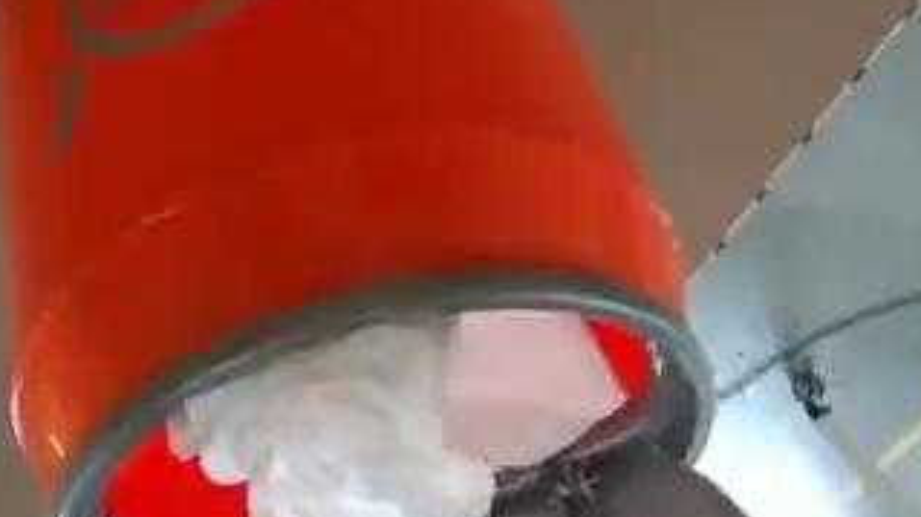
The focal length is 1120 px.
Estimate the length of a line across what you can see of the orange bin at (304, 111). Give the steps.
Real size ≈ 15.6 cm
Edge pixels: (14, 294), (568, 22)
Apparent size = √((568 − 14)² + (294 − 22)²) = 617 px
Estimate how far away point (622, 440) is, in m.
0.309
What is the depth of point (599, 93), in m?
0.292
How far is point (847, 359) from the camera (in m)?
2.305
